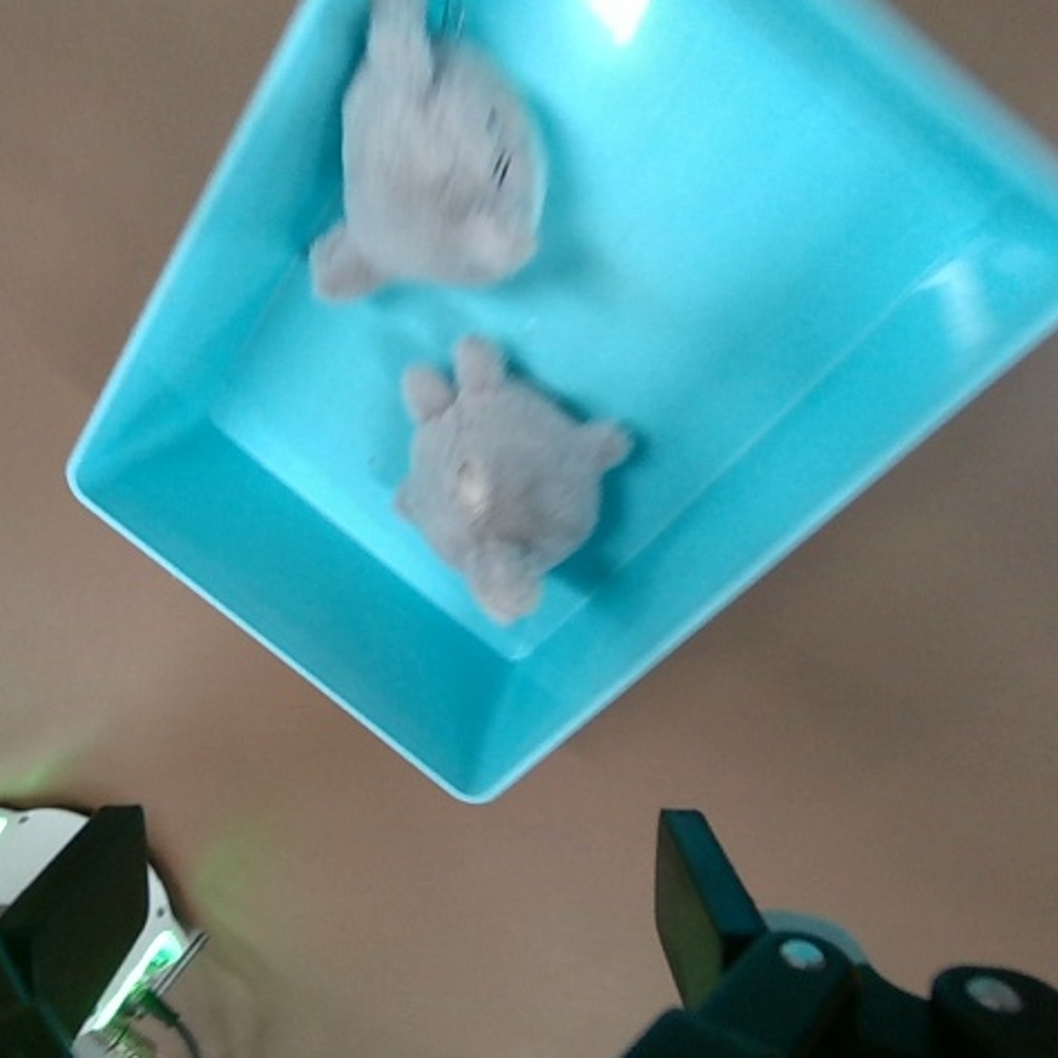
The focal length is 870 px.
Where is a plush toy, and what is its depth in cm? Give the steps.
Location: (445, 181)
Edge pixels: (345, 136), (544, 180)
Size in the image = √((544 − 345)² + (180 − 136)²) = 204 px
True size ≈ 7.5 cm
Depth = focal length × true size / size in the image = 870 × 7.5 / 204 = 32.0 cm
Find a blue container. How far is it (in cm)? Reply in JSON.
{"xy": [809, 242], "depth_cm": 35.6}
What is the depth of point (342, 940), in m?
0.636
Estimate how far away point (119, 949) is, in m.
0.142
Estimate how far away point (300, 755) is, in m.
0.563
